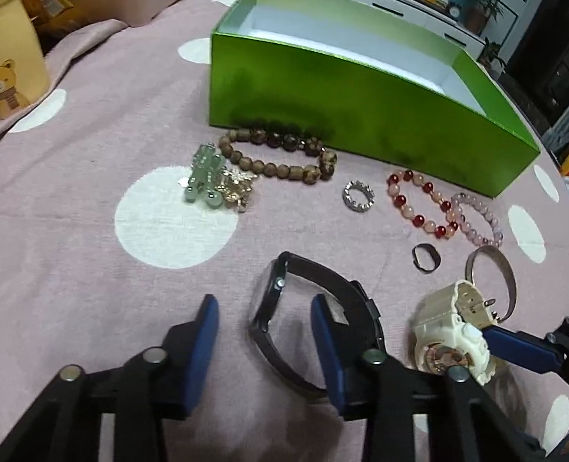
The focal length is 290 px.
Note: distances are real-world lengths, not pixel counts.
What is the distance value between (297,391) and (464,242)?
0.542ft

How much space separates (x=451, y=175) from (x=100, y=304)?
0.266 meters

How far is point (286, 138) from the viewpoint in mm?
192

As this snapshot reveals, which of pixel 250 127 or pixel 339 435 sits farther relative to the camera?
pixel 250 127

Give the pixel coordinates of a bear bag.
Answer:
(8, 61)

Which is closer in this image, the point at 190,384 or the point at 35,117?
the point at 190,384

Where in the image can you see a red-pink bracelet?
(421,202)

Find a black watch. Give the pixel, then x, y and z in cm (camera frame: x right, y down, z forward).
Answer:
[269, 300], at (-0.6, 2.8, 11.3)

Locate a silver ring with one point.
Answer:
[357,195]

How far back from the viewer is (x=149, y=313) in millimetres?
125

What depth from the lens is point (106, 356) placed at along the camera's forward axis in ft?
0.356

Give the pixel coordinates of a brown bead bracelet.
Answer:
(278, 155)

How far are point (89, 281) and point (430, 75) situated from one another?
434 mm

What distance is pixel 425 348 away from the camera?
0.130 meters

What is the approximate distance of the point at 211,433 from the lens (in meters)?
0.104

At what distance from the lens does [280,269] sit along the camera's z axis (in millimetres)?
120

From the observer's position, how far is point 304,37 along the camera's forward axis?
0.300 meters

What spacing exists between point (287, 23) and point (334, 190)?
0.245 m

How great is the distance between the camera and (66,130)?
0.545ft

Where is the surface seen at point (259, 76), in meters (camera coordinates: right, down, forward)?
(-0.014, -0.094, 0.158)

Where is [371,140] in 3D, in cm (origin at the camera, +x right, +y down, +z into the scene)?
(6.4, -6.5, 19.6)

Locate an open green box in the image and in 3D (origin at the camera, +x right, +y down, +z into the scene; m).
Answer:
(357,94), at (0.047, -0.085, 0.164)

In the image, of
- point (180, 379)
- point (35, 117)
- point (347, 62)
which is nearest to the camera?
point (180, 379)
